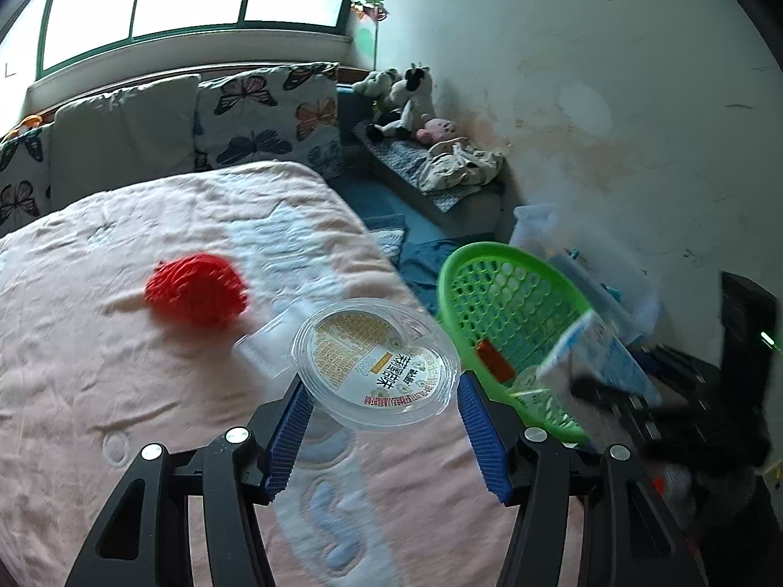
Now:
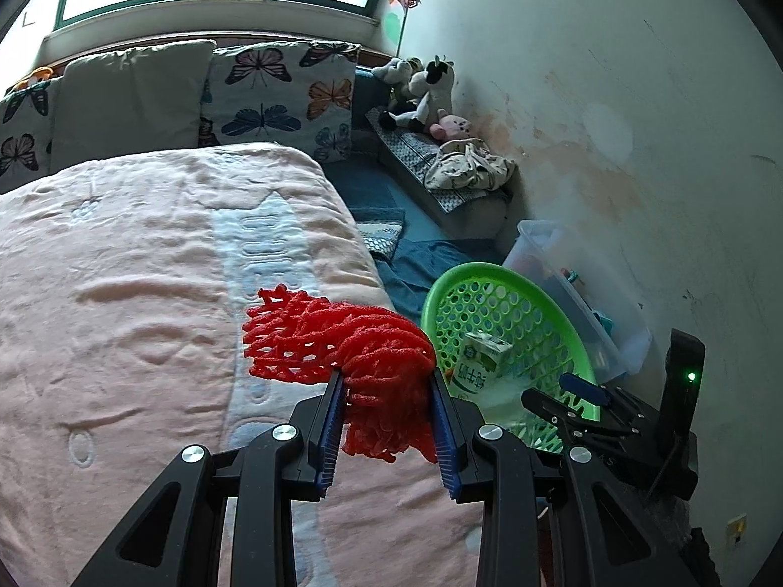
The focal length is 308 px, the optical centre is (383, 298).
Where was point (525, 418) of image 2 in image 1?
[546, 386]
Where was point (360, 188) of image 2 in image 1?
[358, 200]
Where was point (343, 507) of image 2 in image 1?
[389, 473]
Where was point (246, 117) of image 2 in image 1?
[238, 144]
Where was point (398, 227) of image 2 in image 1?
[400, 232]
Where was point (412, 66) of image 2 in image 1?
[390, 77]
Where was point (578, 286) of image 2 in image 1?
[581, 262]
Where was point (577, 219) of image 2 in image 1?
[570, 199]
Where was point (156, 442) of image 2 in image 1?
[195, 432]
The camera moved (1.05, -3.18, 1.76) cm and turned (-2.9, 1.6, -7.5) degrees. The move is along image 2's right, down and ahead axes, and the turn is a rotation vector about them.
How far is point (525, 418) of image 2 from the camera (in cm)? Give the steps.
Same point in image 1: (546, 386)
Lens distortion: too large to triangulate
Depth by eye ≈ 36.5 cm
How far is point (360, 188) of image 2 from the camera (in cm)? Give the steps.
Same point in image 1: (358, 200)
Lens distortion: small
Without the rotation = (358, 200) rotated by (2.9, -1.6, 7.5) degrees = (363, 179)
Shift in y = 179 - 188 = -9 px, too small to triangulate
Depth by eye ≈ 101.6 cm
